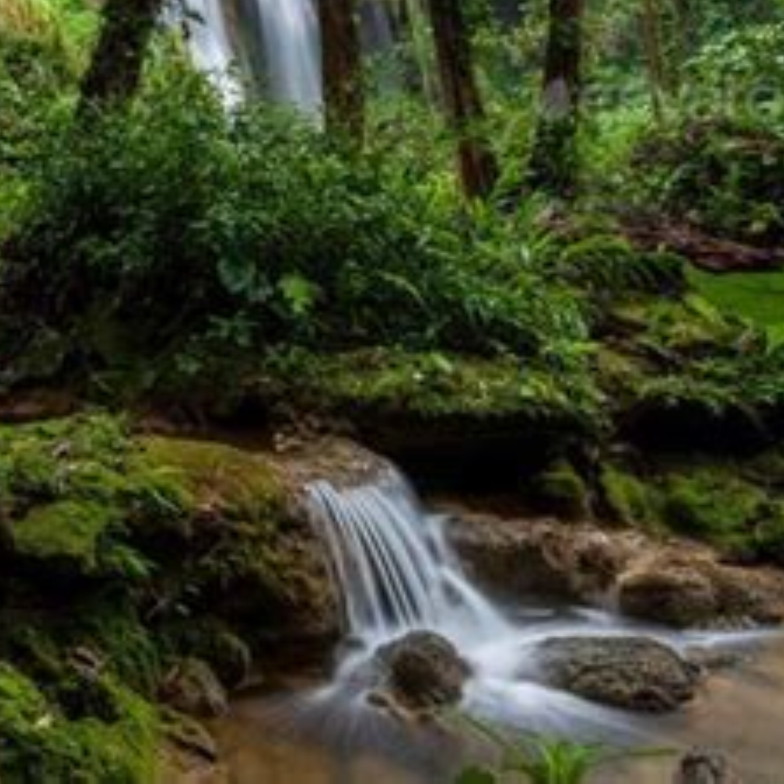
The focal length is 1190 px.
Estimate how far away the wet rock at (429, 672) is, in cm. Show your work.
Opposite edges: (378, 671), (471, 671)
Physical size ~ 31.1 cm
Size in the image = 471 - 378 = 93 px
Distance from the camera = focal length * physical size / size in the image = 1190 * 31.1 / 93 = 397.9 cm
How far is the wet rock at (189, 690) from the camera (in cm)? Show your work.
Opposite edges: (158, 692), (227, 692)
Physical size ~ 22.0 cm
Size in the image = 227 - 158 = 69 px
Distance from the camera = focal length * physical size / size in the image = 1190 * 22.0 / 69 = 379.4 cm
